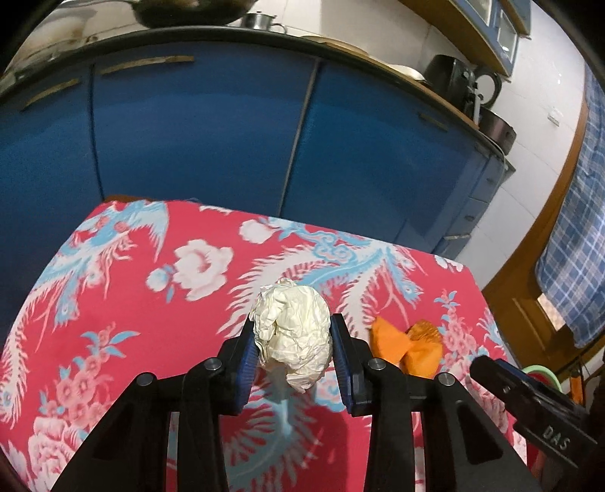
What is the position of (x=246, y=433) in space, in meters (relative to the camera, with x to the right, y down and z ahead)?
(-0.032, 0.111, 0.116)

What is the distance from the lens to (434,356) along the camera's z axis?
156 mm

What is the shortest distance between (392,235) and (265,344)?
0.768 metres

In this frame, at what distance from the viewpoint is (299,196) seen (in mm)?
513

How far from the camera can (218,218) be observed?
26.2 centimetres

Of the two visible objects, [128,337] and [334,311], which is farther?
[334,311]

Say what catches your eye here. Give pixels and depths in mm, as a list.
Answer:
- crumpled white paper ball (293,333): 96 mm
- red flowered tablecloth (151,326): 152 mm
- orange crumpled wrapper (408,346): 168 mm

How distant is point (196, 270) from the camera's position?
0.662 feet

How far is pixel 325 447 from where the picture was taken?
4.61 inches

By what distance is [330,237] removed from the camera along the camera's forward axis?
27.8 cm

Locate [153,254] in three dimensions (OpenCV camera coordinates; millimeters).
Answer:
(-144, -5, 202)

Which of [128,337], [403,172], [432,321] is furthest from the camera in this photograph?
[403,172]

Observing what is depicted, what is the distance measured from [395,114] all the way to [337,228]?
343mm

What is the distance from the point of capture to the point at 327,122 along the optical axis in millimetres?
399

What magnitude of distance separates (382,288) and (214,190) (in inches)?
13.93

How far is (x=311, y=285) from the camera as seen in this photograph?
0.720ft

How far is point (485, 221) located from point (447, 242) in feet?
1.189

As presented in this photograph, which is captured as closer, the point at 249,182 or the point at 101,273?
the point at 101,273
